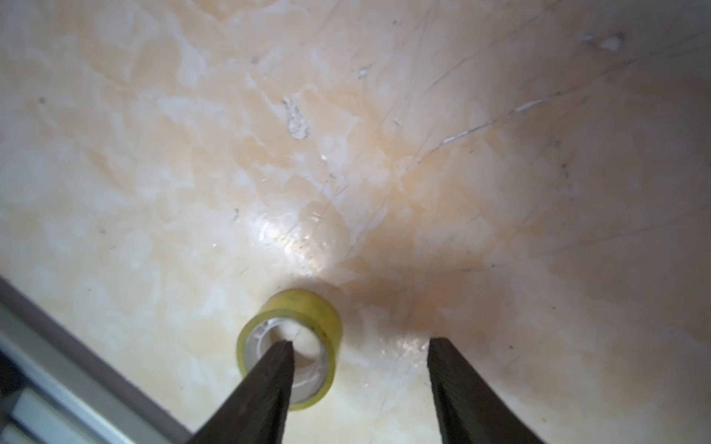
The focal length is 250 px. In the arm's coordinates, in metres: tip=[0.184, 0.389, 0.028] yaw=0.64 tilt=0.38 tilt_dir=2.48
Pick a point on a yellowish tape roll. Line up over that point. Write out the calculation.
Yellowish tape roll: pixel (297, 306)
Where the gripper would land: (361, 334)
Offset right in the picture ≈ -0.026 m
Offset up in the picture ≈ 0.017 m
Picture right, in the arm's axes = (cos(yaw), sin(yaw)) = (cos(0.64), sin(0.64)) = (0.802, 0.597)
Picture up, in the arm's axes = (-sin(yaw), cos(yaw)) = (-0.597, 0.802)
Move = offset right · picture right + offset up · picture up = -0.026 · (0.802, 0.597) + 0.017 · (-0.597, 0.802) = (-0.031, -0.002) m
Target = tip + move = (0.184, 0.389) + (-0.031, -0.002) = (0.153, 0.387) m
Length of the move = √((-0.031)² + (-0.002)²) = 0.031 m
Lined up already (within 0.02 m)? 0.031 ≥ 0.02, so no
